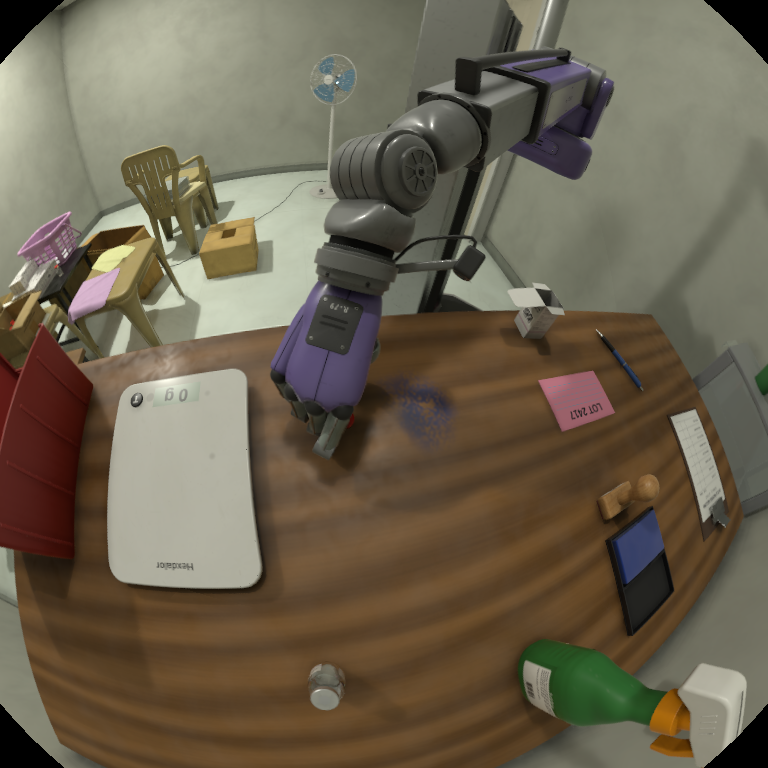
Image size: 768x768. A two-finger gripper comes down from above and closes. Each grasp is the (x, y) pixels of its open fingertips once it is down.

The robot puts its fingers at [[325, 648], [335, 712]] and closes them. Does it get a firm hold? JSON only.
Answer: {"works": true}

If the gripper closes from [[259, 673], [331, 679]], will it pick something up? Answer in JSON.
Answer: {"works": false, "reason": "finger_hits_object"}

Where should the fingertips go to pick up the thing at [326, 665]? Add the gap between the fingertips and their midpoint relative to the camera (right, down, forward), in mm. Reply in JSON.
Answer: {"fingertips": [[295, 676], [358, 685]], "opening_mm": 50, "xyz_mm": [-45, 234, 150]}

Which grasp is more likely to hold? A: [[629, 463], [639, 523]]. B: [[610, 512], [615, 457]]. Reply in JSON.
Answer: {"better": "A", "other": "misses"}

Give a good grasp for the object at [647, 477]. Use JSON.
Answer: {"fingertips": [[630, 472], [643, 511]]}

